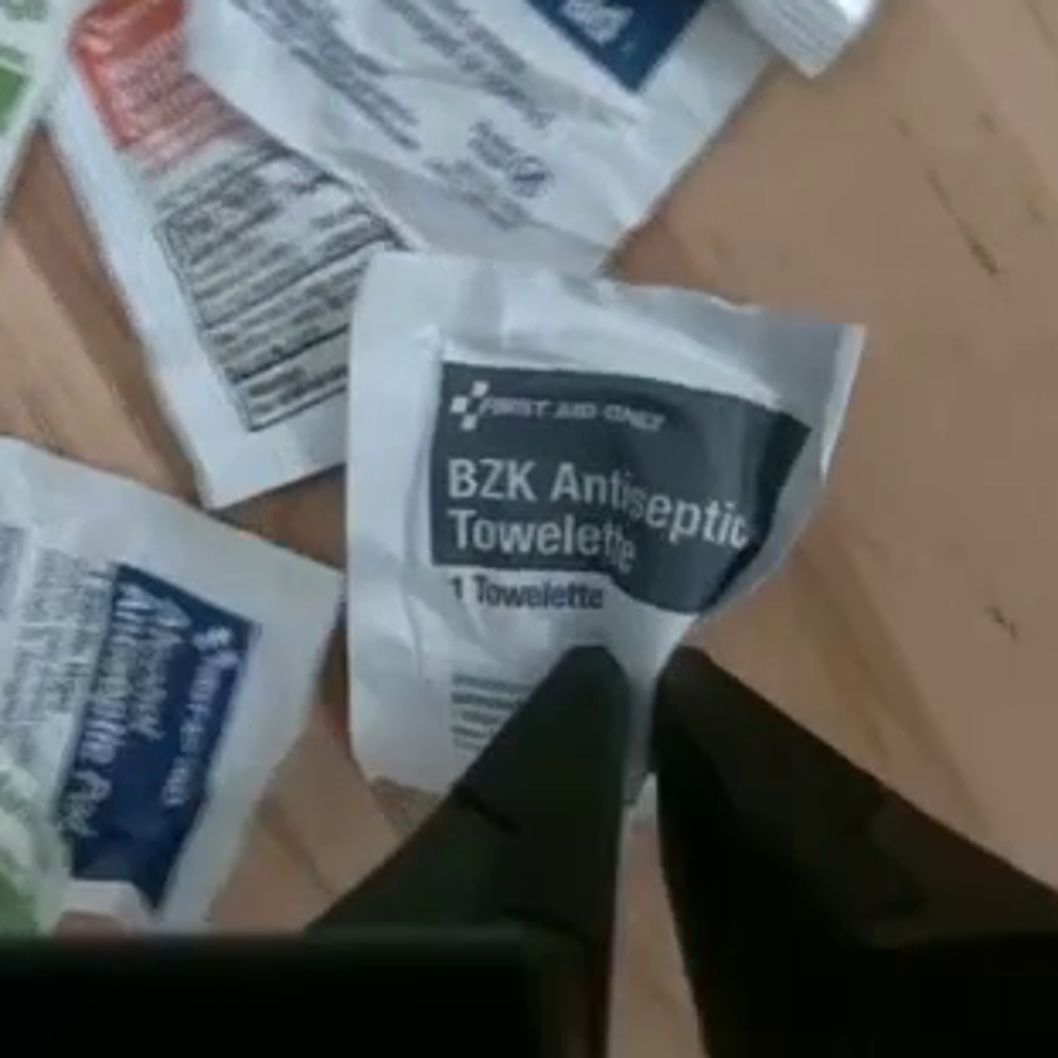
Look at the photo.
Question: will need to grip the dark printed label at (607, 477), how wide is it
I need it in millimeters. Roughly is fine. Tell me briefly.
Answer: Close to 18 mm.

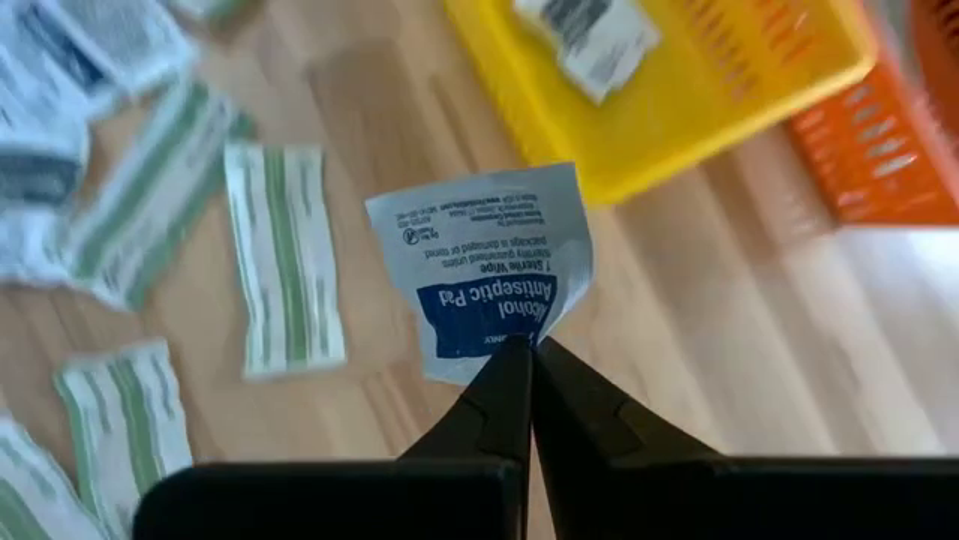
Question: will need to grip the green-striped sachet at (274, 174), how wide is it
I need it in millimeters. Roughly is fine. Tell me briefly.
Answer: Close to 33 mm.

